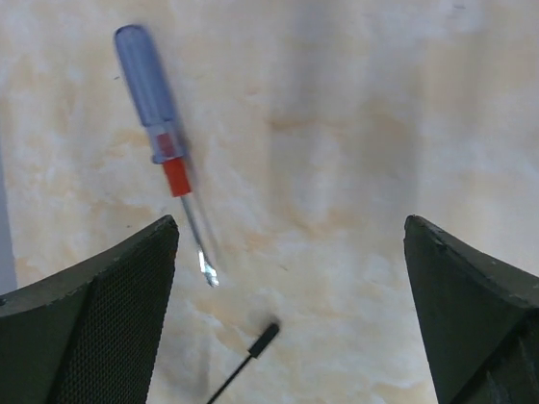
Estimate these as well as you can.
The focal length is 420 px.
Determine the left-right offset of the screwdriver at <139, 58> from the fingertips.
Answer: 8.9cm left
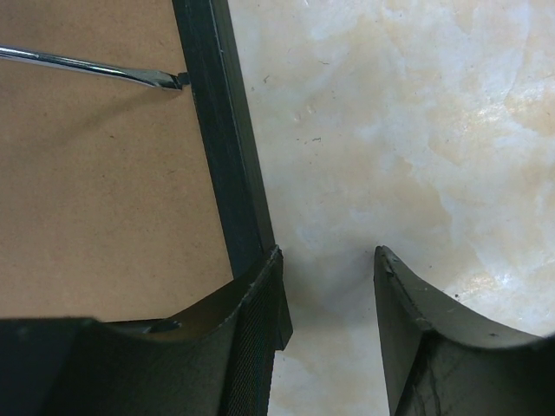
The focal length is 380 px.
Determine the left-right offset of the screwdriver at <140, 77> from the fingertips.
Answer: 7.7cm left
